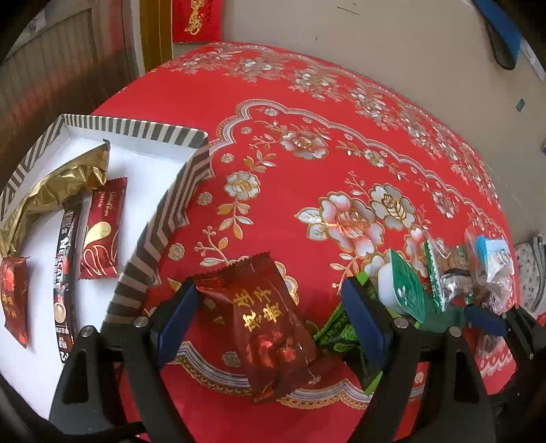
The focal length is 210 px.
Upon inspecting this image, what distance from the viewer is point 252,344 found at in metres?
0.086

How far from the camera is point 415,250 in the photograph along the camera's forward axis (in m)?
0.160

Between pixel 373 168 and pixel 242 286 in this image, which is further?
pixel 373 168

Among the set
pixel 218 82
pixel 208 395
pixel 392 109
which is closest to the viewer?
pixel 208 395

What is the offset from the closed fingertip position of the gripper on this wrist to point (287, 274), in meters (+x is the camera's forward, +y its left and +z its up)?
(0.002, -0.011, 0.003)

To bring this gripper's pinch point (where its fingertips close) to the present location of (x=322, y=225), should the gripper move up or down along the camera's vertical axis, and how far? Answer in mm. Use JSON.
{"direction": "up", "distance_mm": 34}

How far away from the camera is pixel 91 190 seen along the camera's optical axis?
0.122 meters

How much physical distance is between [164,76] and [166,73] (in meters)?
0.011

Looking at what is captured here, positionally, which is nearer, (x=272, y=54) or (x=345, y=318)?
(x=345, y=318)

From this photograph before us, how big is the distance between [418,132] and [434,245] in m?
0.251

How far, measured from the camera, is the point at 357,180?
0.606 feet

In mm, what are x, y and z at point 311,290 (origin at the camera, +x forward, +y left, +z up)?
(130, -26, -42)

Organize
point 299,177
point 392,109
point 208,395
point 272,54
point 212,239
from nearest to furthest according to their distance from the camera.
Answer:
point 208,395
point 212,239
point 299,177
point 392,109
point 272,54

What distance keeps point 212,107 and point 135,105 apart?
0.361 feet

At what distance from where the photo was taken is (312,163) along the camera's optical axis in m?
0.183

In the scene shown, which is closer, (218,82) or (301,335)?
(301,335)

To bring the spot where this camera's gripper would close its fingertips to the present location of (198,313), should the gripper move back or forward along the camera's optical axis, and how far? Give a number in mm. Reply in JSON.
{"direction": "back", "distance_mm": 19}

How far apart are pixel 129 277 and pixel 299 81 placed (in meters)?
0.336

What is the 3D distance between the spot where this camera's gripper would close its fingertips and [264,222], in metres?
0.040

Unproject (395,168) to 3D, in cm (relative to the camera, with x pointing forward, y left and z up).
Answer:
(20.9, -14.7, 6.6)

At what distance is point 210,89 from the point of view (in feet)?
0.739

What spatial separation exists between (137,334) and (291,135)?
0.666 feet

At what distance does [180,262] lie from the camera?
12.4 cm

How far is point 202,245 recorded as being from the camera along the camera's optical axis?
132 millimetres

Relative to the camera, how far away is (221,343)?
0.347 feet

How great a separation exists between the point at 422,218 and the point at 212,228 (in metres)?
0.207

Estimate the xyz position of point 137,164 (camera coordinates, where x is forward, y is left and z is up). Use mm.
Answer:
(148, 114, 52)
